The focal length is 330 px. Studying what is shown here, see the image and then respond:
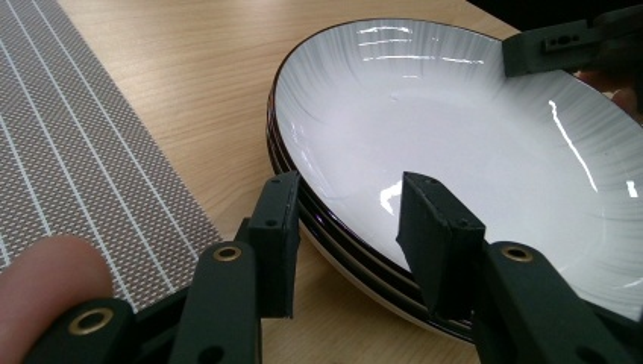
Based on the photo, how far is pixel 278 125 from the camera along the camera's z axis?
0.374ft

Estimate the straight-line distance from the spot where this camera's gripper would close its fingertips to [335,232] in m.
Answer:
0.03

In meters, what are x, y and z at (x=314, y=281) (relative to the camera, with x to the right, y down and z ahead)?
(-0.003, 0.040, 0.133)

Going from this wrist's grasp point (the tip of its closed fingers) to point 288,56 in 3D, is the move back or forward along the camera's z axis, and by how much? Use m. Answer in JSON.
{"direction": "forward", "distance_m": 0.035}

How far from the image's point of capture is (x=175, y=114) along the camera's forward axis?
0.18m

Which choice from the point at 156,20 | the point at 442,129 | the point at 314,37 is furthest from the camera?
the point at 156,20

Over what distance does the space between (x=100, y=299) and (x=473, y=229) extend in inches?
2.86

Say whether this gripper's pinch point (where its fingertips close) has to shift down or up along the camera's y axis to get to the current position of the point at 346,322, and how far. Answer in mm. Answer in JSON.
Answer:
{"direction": "down", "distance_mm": 46}

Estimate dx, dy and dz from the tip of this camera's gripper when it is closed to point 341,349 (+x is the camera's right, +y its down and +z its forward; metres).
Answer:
(-0.002, 0.053, 0.005)

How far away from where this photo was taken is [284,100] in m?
0.14

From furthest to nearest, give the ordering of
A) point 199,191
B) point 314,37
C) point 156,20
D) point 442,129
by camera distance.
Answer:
1. point 156,20
2. point 442,129
3. point 314,37
4. point 199,191

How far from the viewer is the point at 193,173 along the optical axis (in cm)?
15.4

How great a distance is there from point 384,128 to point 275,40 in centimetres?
13.2

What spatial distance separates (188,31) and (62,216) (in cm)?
16.4

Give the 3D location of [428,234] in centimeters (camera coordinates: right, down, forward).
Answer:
(2.5, 1.2, 7.8)

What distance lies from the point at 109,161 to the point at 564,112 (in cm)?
24.3

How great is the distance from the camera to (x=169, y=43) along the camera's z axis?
8.64 inches

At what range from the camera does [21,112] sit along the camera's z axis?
152 millimetres

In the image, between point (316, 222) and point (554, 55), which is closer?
point (316, 222)

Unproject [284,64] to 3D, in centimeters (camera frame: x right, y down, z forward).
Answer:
(-1.6, -5.1, 14.3)

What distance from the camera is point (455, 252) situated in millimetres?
69

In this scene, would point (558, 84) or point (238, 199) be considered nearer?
point (238, 199)

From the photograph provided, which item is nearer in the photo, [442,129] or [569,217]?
[569,217]

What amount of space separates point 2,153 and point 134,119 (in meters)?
0.05

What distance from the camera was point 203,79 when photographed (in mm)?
203

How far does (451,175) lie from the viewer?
0.17 metres

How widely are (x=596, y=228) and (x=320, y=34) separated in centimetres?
16.5
